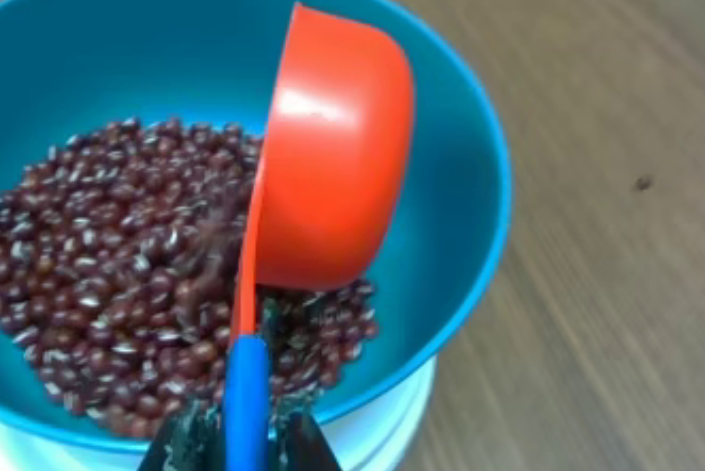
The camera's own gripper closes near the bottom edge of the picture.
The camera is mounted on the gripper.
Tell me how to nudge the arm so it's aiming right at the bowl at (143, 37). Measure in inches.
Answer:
Left 1.7 inches, up 0.8 inches.
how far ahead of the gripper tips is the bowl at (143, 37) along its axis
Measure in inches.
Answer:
6.9 inches.
